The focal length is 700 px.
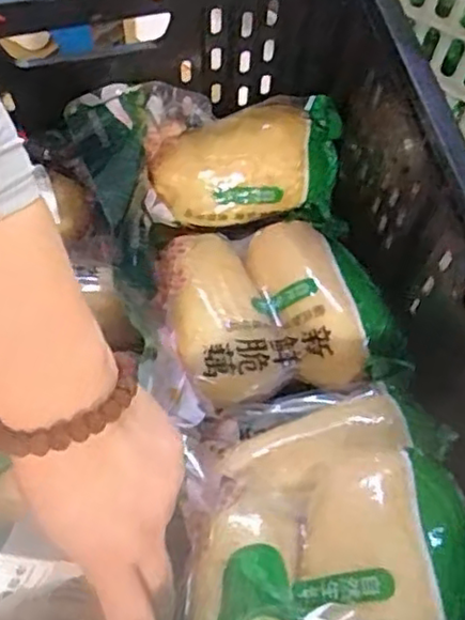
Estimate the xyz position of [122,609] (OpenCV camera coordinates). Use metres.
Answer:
(-0.053, 0.139, 0.355)

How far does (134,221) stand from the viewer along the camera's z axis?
0.538m

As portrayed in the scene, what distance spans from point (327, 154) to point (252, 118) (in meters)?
0.071

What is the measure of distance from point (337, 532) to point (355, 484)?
0.090 ft

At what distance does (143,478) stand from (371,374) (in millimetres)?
201

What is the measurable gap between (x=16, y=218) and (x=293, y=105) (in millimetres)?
334

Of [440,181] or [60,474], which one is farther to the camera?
[440,181]

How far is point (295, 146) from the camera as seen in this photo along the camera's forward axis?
551 mm

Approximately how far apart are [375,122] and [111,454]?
0.295m

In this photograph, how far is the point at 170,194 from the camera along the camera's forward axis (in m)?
0.557

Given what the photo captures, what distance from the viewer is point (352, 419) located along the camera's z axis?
48.3 cm

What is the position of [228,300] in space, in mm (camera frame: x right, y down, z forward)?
(-4, -8, 507)

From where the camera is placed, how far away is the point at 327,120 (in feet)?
1.896

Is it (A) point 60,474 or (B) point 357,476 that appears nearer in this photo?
(A) point 60,474

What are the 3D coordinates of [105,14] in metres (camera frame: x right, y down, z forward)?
(-0.087, -0.203, 0.455)

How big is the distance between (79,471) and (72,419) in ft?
0.086

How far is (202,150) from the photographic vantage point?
1.807ft

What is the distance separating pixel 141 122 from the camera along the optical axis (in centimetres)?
53.4

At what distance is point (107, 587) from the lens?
0.354 metres

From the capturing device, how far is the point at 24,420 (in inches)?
12.81
